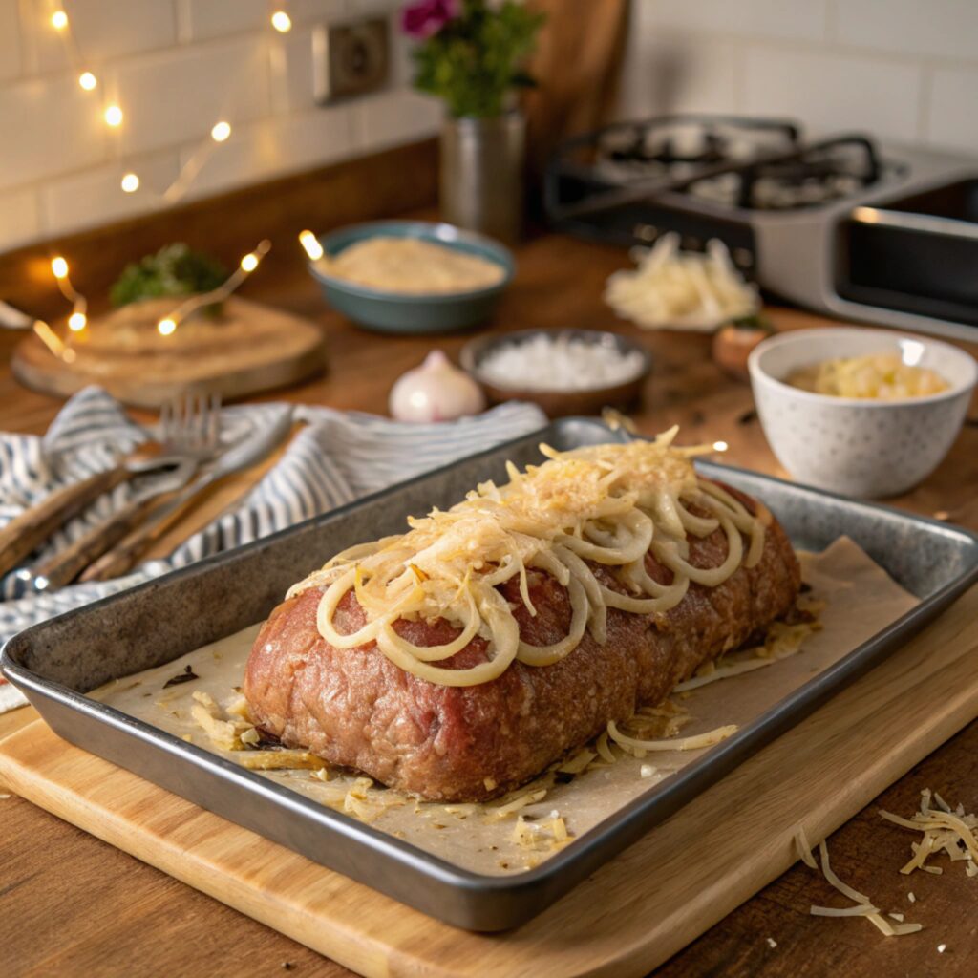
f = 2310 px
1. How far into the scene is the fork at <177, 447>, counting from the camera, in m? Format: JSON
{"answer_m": 1.243}
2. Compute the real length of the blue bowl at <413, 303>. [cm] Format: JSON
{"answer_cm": 12.5}
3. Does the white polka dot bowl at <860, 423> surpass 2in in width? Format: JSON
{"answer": true}
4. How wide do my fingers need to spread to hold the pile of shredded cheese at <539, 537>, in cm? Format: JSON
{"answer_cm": 8.2}
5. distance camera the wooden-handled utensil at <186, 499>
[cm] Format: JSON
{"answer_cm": 118.3}
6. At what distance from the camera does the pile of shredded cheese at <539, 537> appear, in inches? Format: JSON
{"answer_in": 38.3}
